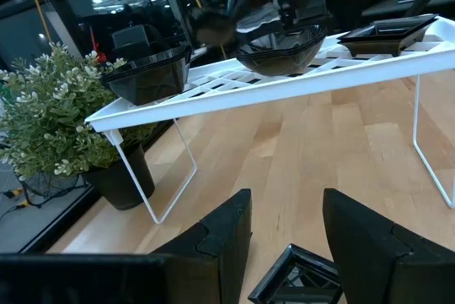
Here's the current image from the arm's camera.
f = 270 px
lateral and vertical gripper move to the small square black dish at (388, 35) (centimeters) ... right: 9.7, up: 7.2
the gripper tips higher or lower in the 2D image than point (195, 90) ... lower
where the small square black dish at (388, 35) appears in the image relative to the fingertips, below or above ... above
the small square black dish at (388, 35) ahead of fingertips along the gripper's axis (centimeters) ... 15.6
